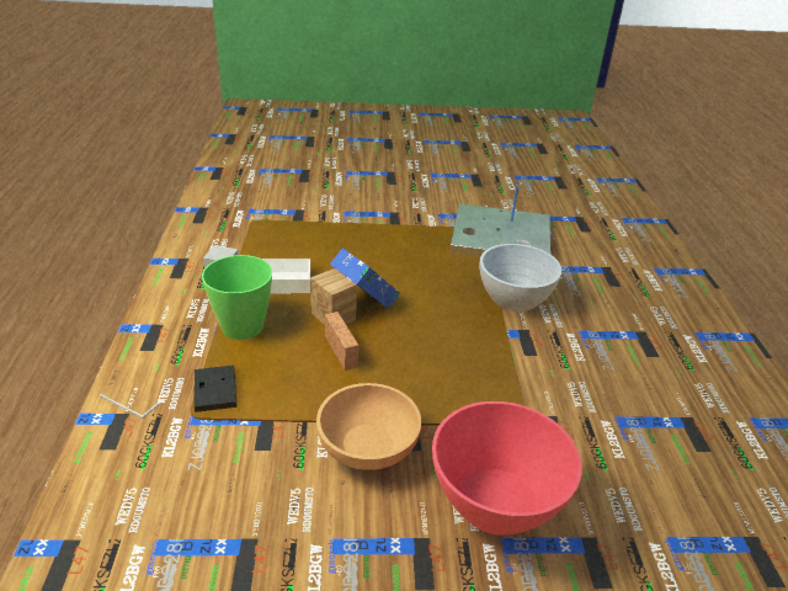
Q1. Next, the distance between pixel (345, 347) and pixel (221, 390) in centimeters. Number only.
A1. 15

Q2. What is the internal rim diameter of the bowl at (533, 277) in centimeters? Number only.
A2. 11

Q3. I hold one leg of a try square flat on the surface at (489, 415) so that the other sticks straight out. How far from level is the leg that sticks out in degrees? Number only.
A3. 15

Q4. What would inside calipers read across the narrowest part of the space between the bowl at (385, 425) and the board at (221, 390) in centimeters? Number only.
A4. 11

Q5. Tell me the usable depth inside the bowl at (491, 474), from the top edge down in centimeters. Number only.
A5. 7

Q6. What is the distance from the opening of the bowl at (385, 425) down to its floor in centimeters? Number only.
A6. 4

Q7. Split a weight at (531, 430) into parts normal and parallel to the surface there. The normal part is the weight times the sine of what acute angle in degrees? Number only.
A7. 18

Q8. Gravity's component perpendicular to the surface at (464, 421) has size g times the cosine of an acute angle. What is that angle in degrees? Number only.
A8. 75

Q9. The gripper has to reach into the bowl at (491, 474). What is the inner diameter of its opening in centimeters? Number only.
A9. 14

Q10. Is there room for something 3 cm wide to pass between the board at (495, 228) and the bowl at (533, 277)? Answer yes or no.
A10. yes

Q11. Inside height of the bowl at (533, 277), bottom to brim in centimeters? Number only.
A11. 6

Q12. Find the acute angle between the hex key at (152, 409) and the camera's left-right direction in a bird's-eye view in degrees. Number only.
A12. 29

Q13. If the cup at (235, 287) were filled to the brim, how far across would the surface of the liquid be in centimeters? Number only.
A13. 8

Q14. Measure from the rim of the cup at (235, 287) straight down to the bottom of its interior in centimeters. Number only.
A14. 8

